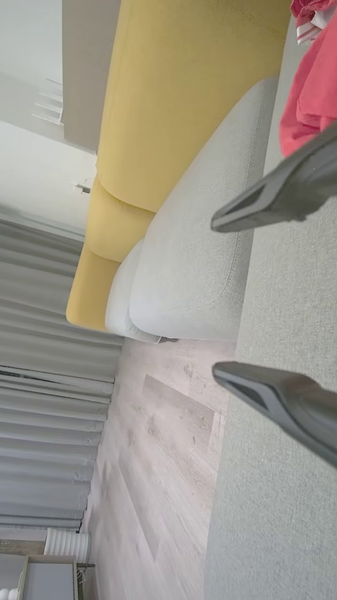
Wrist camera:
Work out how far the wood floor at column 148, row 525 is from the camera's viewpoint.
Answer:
1.57 meters.
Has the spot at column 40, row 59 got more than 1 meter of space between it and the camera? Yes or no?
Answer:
Yes.
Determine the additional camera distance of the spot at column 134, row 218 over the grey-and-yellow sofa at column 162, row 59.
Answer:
1.00 meters.
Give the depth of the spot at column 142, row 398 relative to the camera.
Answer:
2.27 meters.
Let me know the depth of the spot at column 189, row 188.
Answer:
0.94 meters.
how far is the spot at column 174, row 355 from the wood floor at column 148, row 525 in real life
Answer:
0.84 meters.
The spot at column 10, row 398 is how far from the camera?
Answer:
3.32 meters.
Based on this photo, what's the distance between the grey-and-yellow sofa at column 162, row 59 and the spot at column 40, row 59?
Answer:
1.19 meters.
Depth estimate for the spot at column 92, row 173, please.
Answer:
2.10 meters.
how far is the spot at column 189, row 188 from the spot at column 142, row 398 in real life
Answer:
1.69 meters.
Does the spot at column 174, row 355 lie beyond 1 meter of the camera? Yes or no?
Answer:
Yes.
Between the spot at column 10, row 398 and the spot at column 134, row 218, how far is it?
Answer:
2.49 meters.
